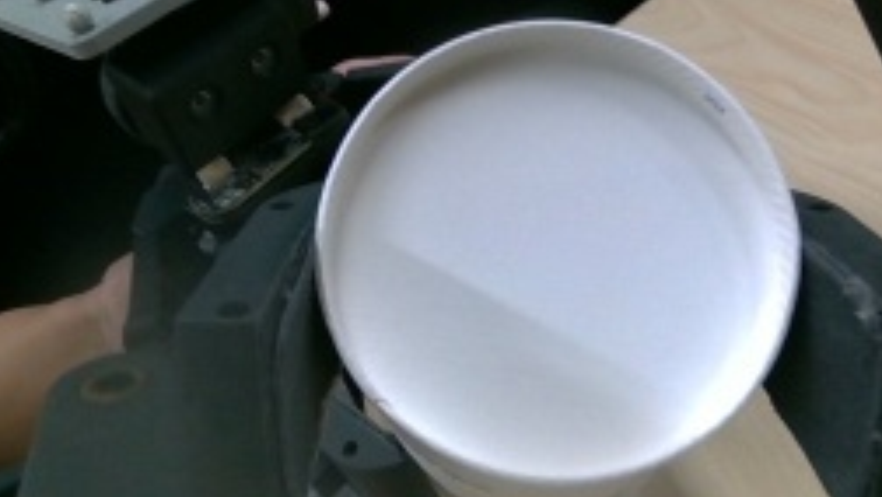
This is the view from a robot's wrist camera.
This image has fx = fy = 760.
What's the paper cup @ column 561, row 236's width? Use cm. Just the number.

5

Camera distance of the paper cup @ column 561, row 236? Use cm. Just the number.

9

